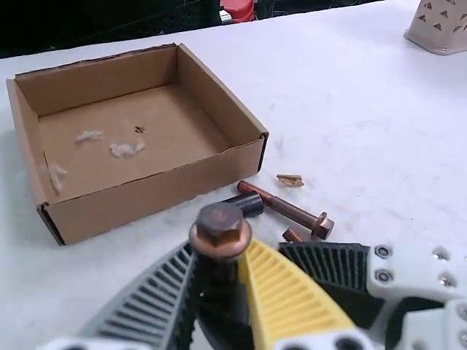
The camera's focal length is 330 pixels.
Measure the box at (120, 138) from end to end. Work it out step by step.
Actual size: about 18.2 cm
Edges: (26, 164), (243, 106)
Size in pixels = sqrt((243 - 26)^2 + (164 - 106)^2) = 225 px
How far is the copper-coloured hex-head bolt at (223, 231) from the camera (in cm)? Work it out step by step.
Actual size: about 2.0 cm
Edges: (195, 222), (250, 240)
Size in pixels = sqrt((250 - 195)^2 + (240 - 222)^2) = 58 px
Depth = focal length * actual size / size in pixels = 330 * 2.0 / 58 = 11.4 cm
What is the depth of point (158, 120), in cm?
35.2
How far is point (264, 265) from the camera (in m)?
0.106
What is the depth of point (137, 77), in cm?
37.8
